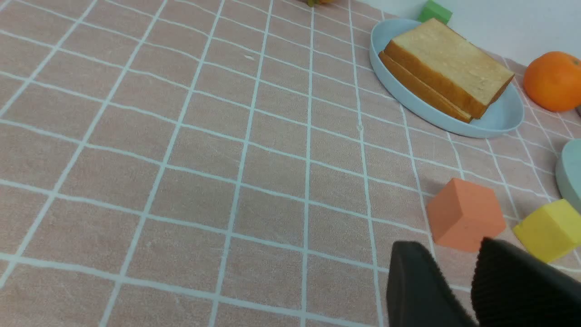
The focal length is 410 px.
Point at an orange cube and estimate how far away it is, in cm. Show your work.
Position in the image: (462, 218)
Edges: (457, 249), (475, 183)
Size in pixels = √((475 - 457)² + (249 - 183)²) = 68 px
Physical size ≈ 5.0 cm
Depth = focal length × physical size / size in pixels = 410 × 5.0 / 68 = 30.1 cm
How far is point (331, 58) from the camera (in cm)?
44.9
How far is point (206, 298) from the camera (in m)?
0.225
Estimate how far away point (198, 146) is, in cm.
30.3
